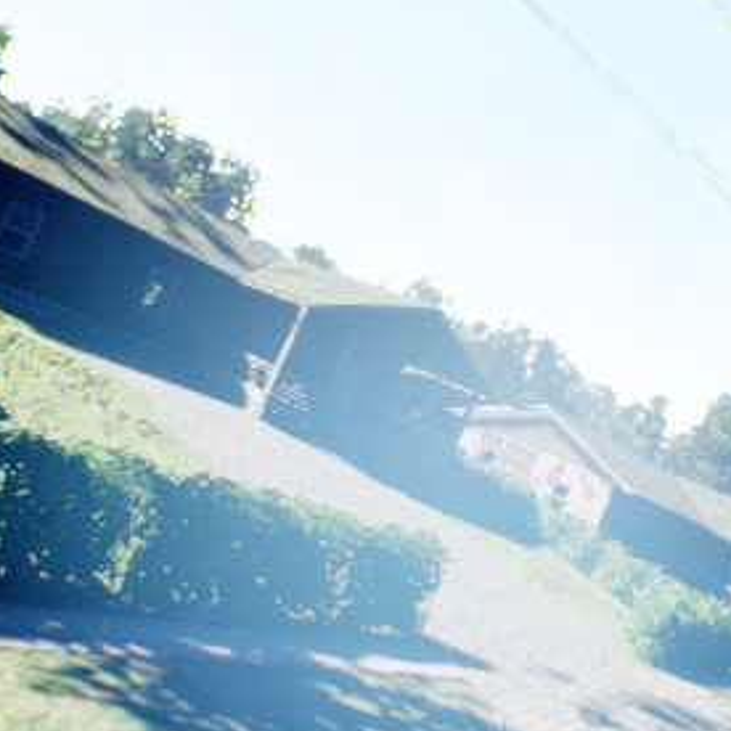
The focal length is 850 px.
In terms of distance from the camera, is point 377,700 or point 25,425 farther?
point 25,425

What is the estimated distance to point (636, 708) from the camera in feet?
54.4

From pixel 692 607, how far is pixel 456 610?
25.8 ft

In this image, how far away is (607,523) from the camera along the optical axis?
3811cm

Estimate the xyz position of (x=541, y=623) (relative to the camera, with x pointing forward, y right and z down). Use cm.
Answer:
(2111, 462, 674)

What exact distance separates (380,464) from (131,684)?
24.1 m

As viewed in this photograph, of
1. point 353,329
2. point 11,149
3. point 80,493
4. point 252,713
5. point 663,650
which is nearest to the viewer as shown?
point 252,713

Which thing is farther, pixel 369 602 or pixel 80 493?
pixel 369 602

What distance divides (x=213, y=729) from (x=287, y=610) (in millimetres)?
4548

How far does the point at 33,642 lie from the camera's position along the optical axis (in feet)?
31.2

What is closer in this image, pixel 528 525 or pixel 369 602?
pixel 369 602

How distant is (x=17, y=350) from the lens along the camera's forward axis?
2175 cm

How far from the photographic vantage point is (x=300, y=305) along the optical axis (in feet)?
109

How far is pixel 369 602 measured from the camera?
566 inches

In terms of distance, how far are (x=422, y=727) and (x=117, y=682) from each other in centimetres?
405

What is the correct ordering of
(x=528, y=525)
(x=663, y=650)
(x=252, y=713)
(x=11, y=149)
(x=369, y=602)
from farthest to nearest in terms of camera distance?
(x=528, y=525) > (x=11, y=149) > (x=663, y=650) > (x=369, y=602) > (x=252, y=713)

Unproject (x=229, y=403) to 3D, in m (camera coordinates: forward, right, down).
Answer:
(30.96, -4.42, 1.48)

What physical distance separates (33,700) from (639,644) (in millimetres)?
17805

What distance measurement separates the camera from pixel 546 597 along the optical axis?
24583mm

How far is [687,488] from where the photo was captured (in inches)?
1929

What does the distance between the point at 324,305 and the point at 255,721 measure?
856 inches

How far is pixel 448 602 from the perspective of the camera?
19047 mm

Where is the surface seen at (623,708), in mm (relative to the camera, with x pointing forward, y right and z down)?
(16209, 5277, 7030)
